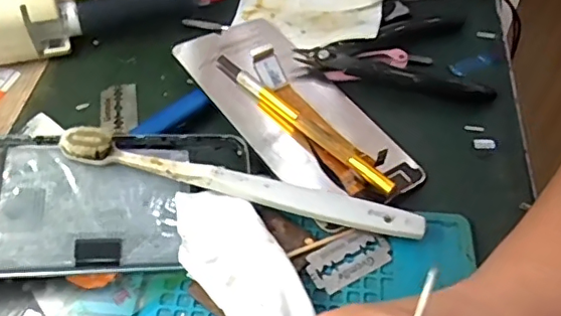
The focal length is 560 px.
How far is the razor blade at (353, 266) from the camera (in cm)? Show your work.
Edge pixels: (311, 279), (385, 238)
Actual size across the view ~ 4.1 cm
Apparent size = sqrt((385 - 311)**2 + (279 - 238)**2) = 85 px
Depth = focal length * actual size / apparent size = 560 * 4.1 / 85 = 27.0 cm
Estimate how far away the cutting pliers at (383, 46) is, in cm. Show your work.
Edge pixels: (294, 58), (488, 86)
Actual size across the view ~ 12.5 cm
Apparent size = sqrt((488 - 294)**2 + (86 - 58)**2) = 196 px
Depth = focal length * actual size / apparent size = 560 * 12.5 / 196 = 35.7 cm
